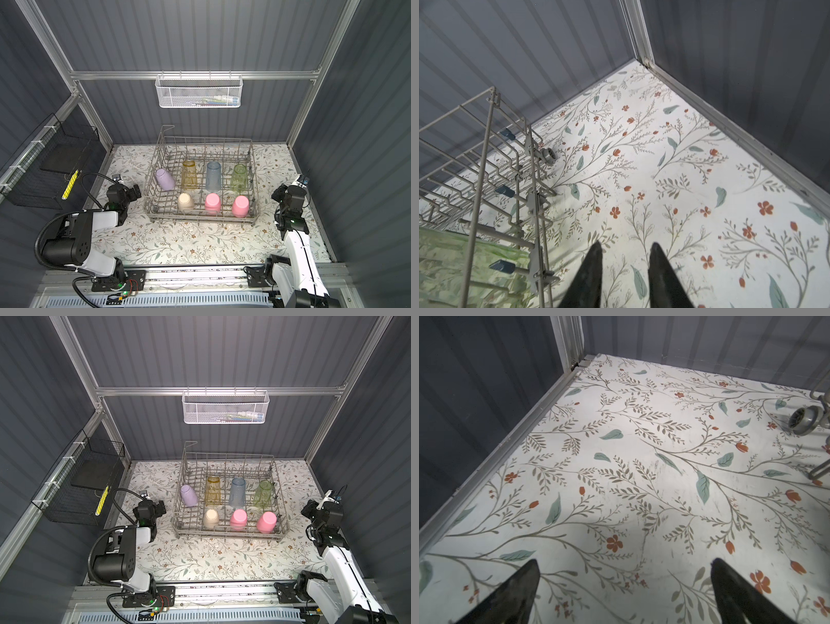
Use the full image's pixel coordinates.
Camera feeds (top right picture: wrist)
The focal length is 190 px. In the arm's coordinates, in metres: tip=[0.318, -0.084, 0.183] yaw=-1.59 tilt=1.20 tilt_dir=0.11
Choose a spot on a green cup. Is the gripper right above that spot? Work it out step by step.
Green cup: at (434, 261)
Where the gripper would land: (675, 293)
Gap right in the picture ≈ -0.219 m
Gap up in the picture ≈ 0.019 m
Picture right, in the arm's axes = (cos(yaw), sin(yaw)) = (cos(-1.59), sin(-1.59)) = (-0.019, -1.000)
Picture up, in the arm's axes = (-sin(yaw), cos(yaw)) = (1.000, -0.019)
Move = gap right × picture right + gap up × picture up = -0.219 × (-0.019, -1.000) + 0.019 × (1.000, -0.019) = (0.023, 0.219) m
Target = tip + move = (0.318, -0.084) + (0.023, 0.219) = (0.341, 0.135) m
Distance to move = √(0.023² + 0.219²) = 0.220 m
Lined up (within 0.02 m)? 0.220 ≥ 0.02, so no
